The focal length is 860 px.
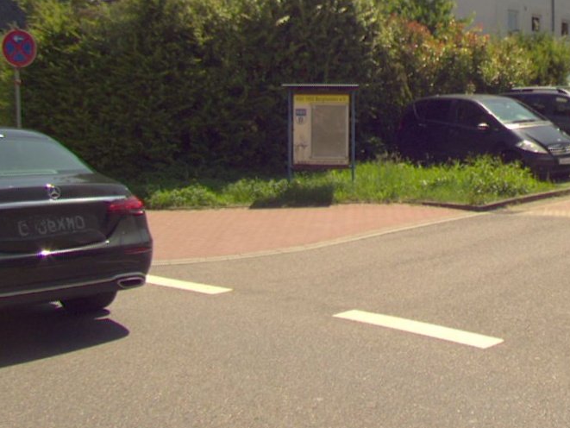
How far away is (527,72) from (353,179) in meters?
7.77

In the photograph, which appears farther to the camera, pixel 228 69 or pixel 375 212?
pixel 228 69

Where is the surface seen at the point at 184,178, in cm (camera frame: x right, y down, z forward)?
(-165, -62, 1513)

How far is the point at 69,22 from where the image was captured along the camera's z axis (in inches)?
608

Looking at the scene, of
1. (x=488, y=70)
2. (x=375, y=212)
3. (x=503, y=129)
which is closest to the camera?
(x=375, y=212)

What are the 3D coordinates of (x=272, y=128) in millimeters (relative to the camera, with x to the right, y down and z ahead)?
(-200, -1543, 16140)

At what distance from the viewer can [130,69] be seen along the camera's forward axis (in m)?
15.0

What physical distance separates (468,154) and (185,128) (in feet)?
16.9

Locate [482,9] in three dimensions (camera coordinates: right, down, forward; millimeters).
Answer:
(10440, -10446, 44001)

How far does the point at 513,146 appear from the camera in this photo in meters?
15.1

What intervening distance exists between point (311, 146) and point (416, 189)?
1849mm

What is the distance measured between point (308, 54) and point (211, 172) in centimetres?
267

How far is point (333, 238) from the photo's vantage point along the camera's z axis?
34.9ft

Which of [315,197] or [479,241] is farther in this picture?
[315,197]

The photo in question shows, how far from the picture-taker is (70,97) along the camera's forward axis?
50.3 ft

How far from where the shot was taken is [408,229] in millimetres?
10995

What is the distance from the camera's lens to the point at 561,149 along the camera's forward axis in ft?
49.4

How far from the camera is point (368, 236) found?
10601 mm

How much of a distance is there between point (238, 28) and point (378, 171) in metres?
3.55

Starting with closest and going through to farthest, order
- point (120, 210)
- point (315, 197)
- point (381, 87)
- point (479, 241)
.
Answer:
point (120, 210) < point (479, 241) < point (315, 197) < point (381, 87)

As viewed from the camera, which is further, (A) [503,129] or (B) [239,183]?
(A) [503,129]

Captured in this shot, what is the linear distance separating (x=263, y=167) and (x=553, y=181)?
546 cm

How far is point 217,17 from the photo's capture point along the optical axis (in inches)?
601
